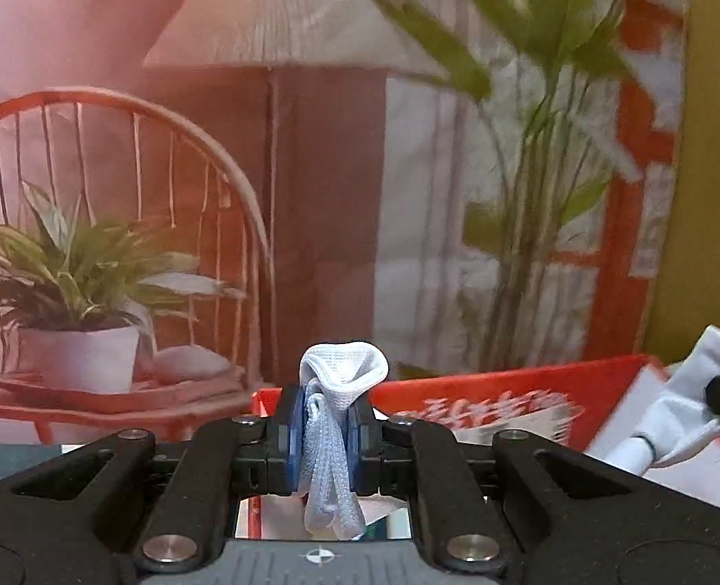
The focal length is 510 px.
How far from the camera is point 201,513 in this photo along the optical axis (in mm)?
67

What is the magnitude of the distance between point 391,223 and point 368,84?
0.136 meters

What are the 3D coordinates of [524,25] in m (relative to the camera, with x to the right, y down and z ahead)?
(0.167, -0.259, 0.444)

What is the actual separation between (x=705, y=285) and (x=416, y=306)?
36.8cm

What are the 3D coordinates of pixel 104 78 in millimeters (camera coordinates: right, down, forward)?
(-227, -191, 394)

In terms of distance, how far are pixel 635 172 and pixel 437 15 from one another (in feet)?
0.895

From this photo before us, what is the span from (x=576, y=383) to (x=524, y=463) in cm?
27.8

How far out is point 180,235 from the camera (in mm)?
468

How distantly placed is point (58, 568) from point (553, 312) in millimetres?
580

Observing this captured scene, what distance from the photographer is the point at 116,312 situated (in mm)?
486

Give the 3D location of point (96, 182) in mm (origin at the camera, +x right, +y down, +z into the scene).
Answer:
(-244, -101, 431)

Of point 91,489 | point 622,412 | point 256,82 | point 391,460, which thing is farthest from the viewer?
point 256,82

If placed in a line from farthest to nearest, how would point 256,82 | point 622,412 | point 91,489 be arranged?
1. point 256,82
2. point 622,412
3. point 91,489

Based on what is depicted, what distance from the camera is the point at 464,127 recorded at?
47.6cm

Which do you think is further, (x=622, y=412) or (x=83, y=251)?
(x=83, y=251)

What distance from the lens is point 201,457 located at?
3.35 inches

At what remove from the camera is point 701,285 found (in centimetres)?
53.6

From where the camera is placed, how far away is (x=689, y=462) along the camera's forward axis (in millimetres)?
269

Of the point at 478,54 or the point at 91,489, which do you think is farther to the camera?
the point at 478,54

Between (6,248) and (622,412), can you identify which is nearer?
(622,412)

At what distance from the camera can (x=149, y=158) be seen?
1.422 feet

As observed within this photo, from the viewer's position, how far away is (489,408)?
327 mm

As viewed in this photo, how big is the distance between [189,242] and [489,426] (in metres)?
0.316
